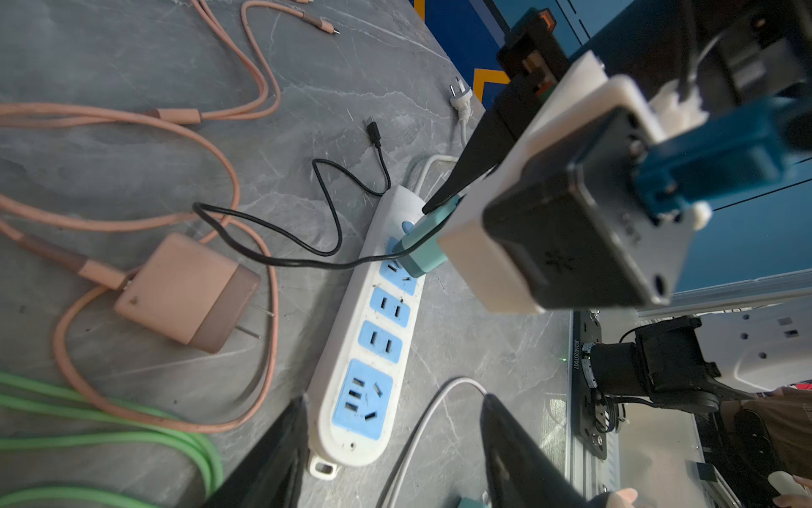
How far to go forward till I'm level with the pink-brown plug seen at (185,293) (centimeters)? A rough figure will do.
Approx. 5 centimeters.
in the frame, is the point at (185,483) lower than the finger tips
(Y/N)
Y.
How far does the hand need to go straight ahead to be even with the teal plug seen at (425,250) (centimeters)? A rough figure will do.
10 centimeters from the fingertips.
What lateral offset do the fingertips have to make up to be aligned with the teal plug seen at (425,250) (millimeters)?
Should be 17 millimeters to the right.
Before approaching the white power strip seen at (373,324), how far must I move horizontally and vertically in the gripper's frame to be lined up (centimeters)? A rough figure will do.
It's 2 centimeters to the left and 4 centimeters down.
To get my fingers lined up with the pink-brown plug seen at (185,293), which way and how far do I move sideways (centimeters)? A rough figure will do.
Should be 10 centimeters to the left.
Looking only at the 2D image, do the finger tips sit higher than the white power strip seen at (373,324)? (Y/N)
N.
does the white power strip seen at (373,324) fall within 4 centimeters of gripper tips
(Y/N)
N
